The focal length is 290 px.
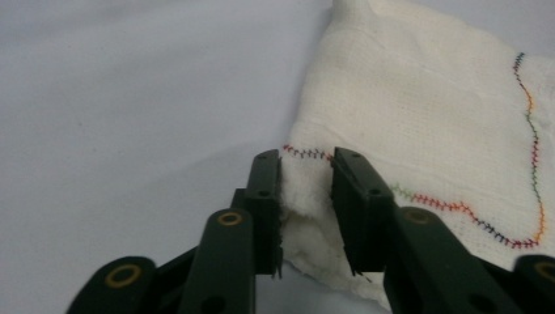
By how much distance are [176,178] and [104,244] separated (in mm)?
33

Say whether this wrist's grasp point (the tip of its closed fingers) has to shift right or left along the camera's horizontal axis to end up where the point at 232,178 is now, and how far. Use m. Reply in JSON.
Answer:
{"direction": "left", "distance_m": 0.028}

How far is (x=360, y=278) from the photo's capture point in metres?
0.088

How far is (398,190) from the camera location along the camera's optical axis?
101mm

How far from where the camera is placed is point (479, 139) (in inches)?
4.71

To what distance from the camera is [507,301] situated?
0.046m

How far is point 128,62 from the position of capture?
13.0 centimetres

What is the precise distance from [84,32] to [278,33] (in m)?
0.093

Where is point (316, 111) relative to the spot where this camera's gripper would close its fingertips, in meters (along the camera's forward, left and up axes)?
(-0.008, -0.005, 0.024)

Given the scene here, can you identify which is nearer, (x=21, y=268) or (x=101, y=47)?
(x=21, y=268)

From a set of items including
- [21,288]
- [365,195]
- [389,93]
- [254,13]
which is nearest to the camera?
[365,195]

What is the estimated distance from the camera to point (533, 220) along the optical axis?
0.103m

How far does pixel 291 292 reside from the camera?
9.7 cm

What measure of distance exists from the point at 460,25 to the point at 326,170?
141 mm

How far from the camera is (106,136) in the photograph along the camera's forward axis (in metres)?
0.116

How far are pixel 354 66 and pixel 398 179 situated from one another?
0.171ft

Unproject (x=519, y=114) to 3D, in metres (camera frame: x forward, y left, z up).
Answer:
(0.134, -0.114, 0.020)

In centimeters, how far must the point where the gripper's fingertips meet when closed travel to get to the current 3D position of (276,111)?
3.5

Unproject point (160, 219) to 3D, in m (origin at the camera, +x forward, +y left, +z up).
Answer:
(0.106, 0.044, -0.023)

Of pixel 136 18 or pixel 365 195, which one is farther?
pixel 136 18

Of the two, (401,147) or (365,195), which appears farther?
(401,147)

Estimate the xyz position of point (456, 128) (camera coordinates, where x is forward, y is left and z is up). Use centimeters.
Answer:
(12.0, -7.6, 1.2)

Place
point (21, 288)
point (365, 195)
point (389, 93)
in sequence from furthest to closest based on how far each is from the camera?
point (389, 93) > point (21, 288) > point (365, 195)

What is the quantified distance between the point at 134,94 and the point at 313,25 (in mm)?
99

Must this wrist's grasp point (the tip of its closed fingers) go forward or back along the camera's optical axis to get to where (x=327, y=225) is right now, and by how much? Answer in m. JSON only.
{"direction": "back", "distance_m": 0.023}

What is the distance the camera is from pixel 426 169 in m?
0.107
